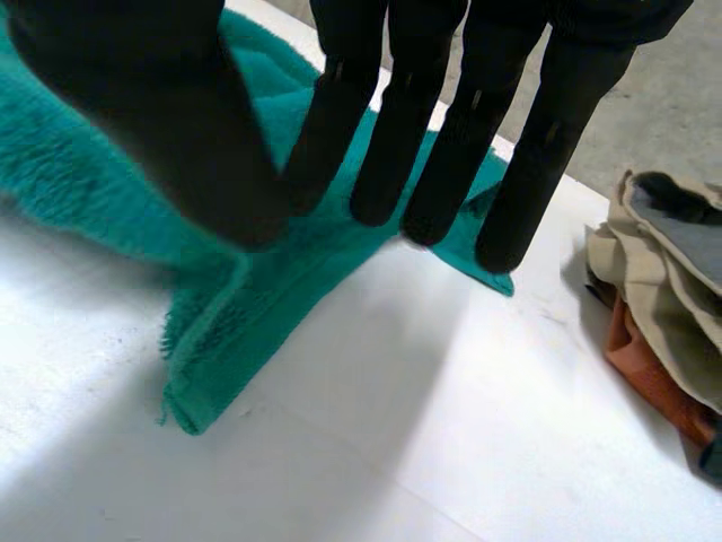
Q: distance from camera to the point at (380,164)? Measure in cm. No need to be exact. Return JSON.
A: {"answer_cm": 15}
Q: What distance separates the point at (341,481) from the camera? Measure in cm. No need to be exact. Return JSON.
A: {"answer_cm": 13}
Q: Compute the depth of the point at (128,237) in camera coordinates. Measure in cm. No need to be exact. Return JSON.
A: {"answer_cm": 16}
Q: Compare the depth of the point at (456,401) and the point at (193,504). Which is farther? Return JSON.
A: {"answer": "point at (456,401)"}
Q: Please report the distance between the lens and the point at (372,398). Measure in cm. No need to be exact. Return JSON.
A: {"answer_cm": 16}
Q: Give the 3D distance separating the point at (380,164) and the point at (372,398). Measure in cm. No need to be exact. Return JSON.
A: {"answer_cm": 8}
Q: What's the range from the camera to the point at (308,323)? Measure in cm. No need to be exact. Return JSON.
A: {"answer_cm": 18}
